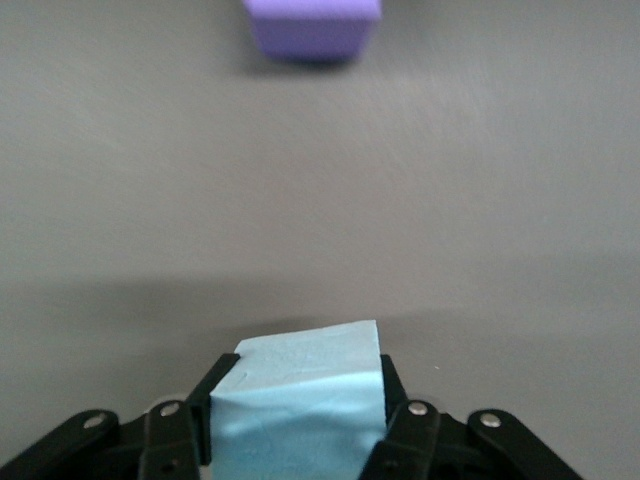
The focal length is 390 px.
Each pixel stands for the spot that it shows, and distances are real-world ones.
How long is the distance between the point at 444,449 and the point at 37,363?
26.1cm

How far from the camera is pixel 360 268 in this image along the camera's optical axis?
0.825 feet

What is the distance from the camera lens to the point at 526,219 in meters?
0.254

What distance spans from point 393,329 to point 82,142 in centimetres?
22.8

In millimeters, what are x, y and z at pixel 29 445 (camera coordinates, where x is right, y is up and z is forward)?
(-192, -134, 252)

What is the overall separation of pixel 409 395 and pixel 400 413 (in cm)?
16.2

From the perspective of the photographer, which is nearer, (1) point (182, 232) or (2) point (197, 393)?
(2) point (197, 393)

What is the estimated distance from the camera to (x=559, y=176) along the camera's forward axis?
0.827ft

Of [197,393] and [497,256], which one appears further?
[497,256]

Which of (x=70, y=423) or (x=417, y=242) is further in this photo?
(x=417, y=242)

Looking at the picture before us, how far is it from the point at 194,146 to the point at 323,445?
0.184m

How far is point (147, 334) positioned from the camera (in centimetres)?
24.8

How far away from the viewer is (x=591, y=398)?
0.270m

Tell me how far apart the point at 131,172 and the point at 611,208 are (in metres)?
0.312

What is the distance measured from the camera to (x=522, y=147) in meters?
0.249

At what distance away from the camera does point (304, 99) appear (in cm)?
23.9

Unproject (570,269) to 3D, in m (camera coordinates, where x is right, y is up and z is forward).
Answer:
(0.167, -0.019, 0.259)

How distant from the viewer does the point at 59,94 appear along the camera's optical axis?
0.230 m

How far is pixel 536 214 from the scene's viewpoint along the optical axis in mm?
254

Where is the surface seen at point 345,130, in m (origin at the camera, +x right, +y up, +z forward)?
(0.014, 0.069, 0.242)

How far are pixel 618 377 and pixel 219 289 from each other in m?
0.282
